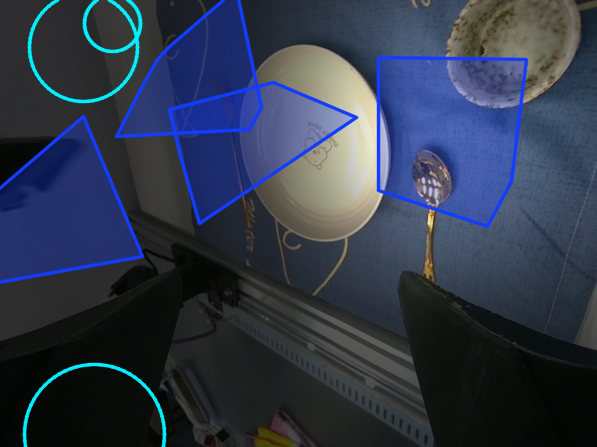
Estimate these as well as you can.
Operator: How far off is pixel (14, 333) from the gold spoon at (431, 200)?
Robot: 867 millimeters
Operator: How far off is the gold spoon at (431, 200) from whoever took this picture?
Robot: 320 millimeters
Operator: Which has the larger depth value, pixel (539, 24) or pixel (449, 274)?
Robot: pixel (449, 274)
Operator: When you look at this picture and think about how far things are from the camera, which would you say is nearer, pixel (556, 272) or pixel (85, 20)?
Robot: pixel (556, 272)
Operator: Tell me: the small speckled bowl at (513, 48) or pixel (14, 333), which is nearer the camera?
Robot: the small speckled bowl at (513, 48)
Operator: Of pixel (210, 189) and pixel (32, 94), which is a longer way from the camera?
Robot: pixel (32, 94)
